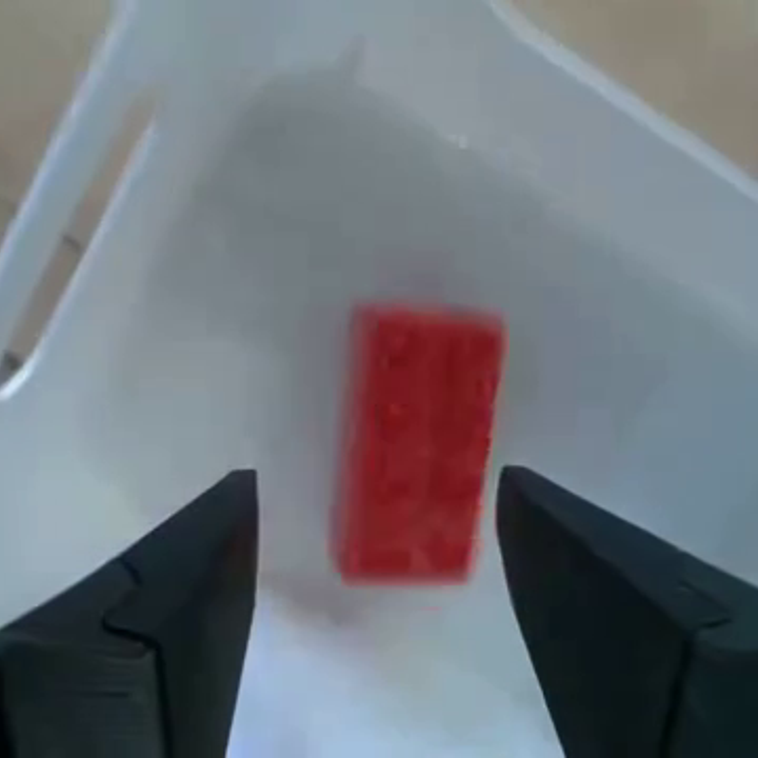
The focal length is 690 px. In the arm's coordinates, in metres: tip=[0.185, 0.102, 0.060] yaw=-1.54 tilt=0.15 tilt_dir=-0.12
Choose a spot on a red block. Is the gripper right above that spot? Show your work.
Red block: at (407, 481)
Going straight down, the gripper lands at: (354, 395)
Gap right in the image ≈ 0.010 m
Gap up in the image ≈ -0.013 m
Image right, in the arm's axes = (cos(yaw), sin(yaw)) = (cos(-1.54), sin(-1.54)) = (0.031, -1.000)
Image up, in the arm's axes = (-sin(yaw), cos(yaw)) = (1.000, 0.031)
Move = gap right × image right + gap up × image up = 0.010 × (0.031, -1.000) + (-0.013) × (1.000, 0.031) = (-0.013, -0.010) m
Goal = tip + move = (0.185, 0.102) + (-0.013, -0.010) = (0.172, 0.092) m
Length of the move = √((-0.013)² + (-0.010)²) = 0.016 m
Lined up (within 0.02 m)? 0.016 < 0.02, so yes
